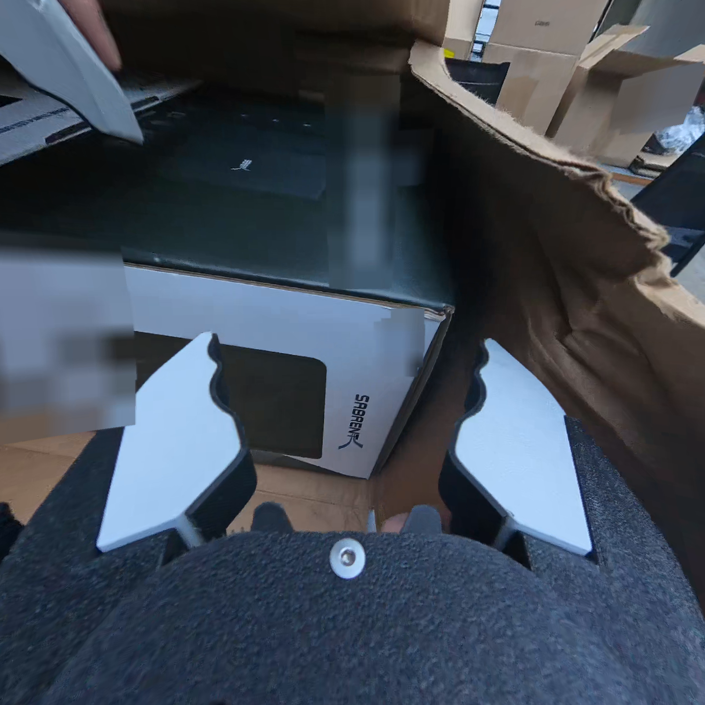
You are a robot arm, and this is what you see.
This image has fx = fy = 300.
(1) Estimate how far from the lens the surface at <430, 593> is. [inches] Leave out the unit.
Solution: 1.8
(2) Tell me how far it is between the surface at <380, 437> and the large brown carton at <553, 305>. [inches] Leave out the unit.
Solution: 6.3
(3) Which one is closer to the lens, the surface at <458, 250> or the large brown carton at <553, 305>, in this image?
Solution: large brown carton at <553, 305>
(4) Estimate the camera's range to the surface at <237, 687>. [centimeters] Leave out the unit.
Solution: 3.7
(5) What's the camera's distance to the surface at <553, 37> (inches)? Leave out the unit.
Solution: 56.9
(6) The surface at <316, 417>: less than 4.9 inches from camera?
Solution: No.
